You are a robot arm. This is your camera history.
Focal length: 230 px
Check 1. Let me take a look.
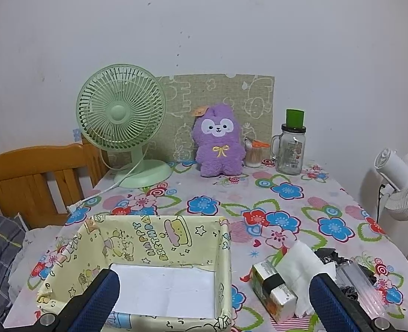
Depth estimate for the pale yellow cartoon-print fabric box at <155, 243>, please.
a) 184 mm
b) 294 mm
b)
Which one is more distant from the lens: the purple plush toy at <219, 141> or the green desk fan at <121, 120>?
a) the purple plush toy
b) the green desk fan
a)
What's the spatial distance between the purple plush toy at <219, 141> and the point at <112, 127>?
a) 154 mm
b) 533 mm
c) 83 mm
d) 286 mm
d)
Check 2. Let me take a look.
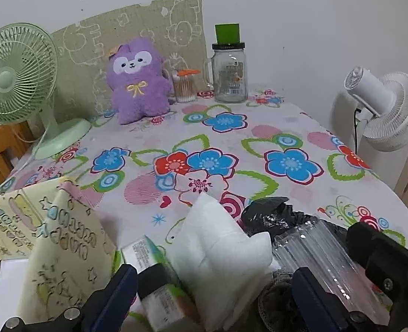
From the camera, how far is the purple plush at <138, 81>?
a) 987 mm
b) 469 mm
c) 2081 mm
b)
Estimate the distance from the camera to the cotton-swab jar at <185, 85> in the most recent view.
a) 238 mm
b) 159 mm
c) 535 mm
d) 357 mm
c)
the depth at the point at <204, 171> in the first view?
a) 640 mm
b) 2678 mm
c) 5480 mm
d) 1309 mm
a)
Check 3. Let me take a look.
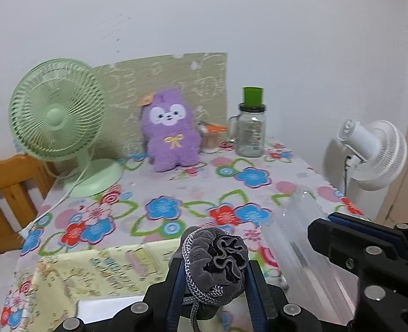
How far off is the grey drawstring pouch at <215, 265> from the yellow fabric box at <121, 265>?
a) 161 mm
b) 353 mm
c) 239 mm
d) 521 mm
a)
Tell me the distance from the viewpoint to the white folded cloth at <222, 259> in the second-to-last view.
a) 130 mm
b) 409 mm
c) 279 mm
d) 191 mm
a)
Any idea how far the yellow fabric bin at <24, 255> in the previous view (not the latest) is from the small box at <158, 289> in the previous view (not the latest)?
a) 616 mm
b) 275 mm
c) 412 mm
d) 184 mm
d)
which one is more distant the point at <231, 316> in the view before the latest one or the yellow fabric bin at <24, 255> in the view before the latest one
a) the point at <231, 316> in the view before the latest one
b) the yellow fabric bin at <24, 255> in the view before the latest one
b)
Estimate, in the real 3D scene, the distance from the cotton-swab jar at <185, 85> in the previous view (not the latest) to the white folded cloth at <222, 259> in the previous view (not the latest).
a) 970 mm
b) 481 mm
b)
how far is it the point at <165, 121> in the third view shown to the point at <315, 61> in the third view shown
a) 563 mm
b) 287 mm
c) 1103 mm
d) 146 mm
a)
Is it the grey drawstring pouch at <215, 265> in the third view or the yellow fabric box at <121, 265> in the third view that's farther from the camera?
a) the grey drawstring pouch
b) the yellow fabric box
b)
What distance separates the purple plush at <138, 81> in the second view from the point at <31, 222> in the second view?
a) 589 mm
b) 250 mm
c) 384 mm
c)
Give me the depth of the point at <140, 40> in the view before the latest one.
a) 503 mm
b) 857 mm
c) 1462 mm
a)
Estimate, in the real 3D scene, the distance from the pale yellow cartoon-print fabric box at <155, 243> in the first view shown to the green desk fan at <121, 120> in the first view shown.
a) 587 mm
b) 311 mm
b)
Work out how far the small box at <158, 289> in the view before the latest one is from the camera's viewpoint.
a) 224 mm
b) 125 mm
b)
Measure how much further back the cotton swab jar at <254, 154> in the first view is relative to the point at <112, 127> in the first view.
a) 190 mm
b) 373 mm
a)
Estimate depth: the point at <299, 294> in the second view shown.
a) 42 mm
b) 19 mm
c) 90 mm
c)
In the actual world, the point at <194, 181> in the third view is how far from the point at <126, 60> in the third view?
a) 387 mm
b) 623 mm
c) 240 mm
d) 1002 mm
a)
